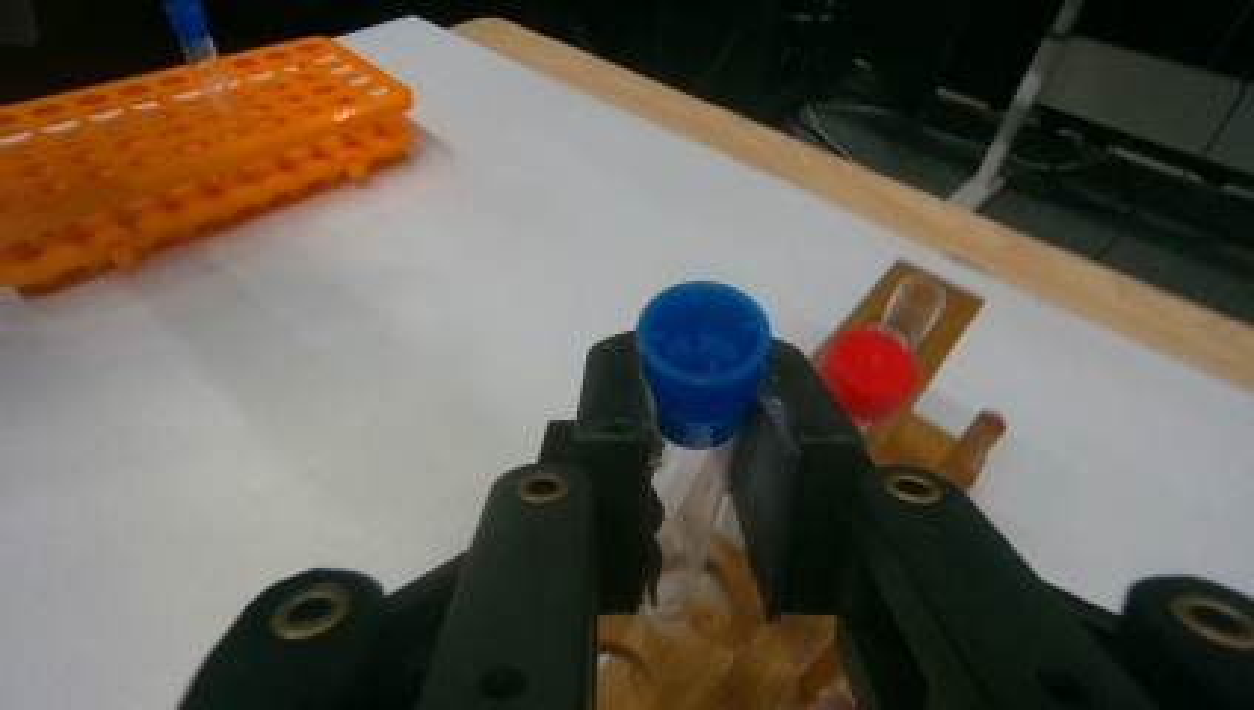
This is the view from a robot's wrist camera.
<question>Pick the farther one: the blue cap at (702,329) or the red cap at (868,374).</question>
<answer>Between the blue cap at (702,329) and the red cap at (868,374), the greater distance from the camera belongs to the red cap.</answer>
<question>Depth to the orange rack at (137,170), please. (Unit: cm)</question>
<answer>From where the picture was taken, the orange rack at (137,170) is about 33.4 centimetres away.</answer>
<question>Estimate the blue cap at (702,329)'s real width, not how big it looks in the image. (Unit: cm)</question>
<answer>Edge to edge, the blue cap at (702,329) spans 1.5 centimetres.</answer>
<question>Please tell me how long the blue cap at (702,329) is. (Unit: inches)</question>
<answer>The object referred to as the blue cap at (702,329) is roughly 0.9 inches long.</answer>
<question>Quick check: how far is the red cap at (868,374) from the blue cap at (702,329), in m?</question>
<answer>Taking depth into account, the red cap at (868,374) and the blue cap at (702,329) are 0.069 metres apart.</answer>
